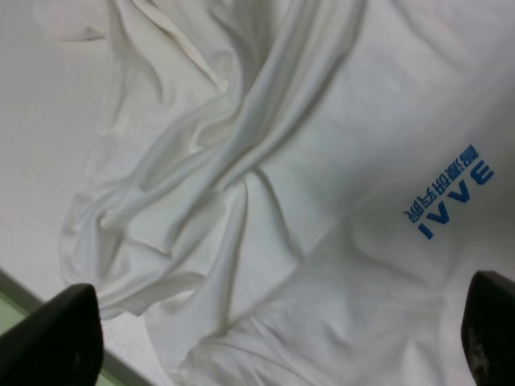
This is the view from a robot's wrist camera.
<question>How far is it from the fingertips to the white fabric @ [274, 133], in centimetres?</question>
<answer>roughly 17.1 centimetres</answer>
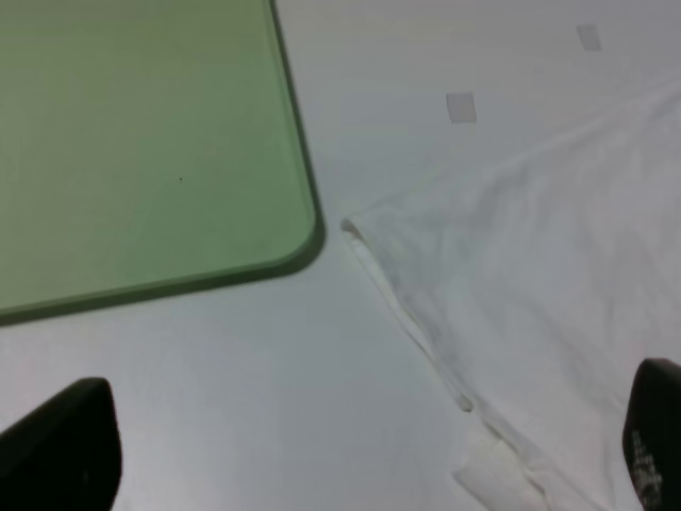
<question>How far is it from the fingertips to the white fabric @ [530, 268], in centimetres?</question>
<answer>roughly 28.9 centimetres</answer>
